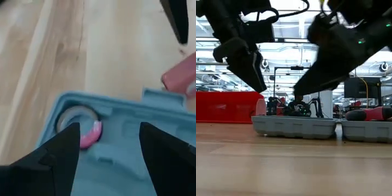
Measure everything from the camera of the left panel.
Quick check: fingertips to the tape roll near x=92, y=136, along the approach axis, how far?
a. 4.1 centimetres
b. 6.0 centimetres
a. 4.1 centimetres
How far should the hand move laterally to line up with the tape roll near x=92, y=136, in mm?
11 millimetres to the left
